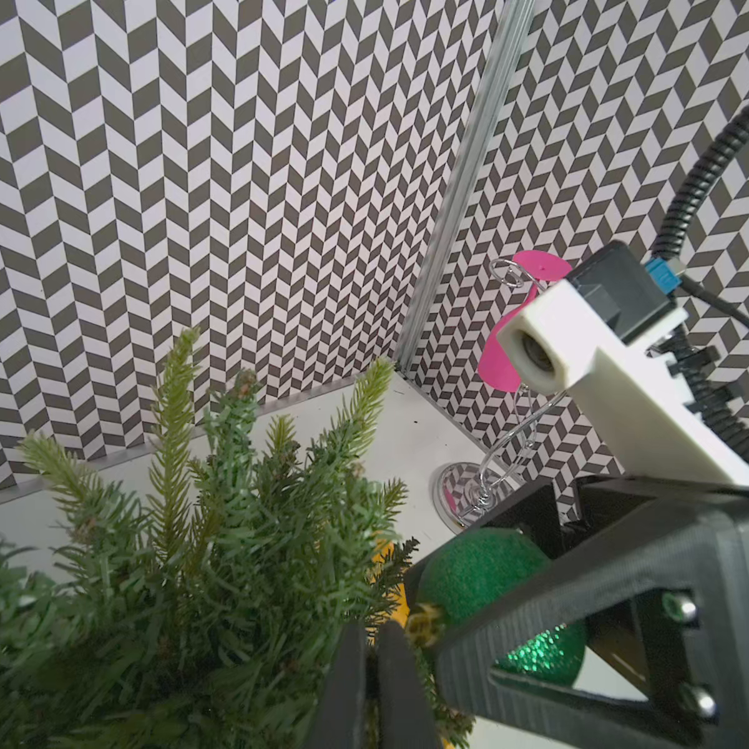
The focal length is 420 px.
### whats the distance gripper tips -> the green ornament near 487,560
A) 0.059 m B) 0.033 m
A

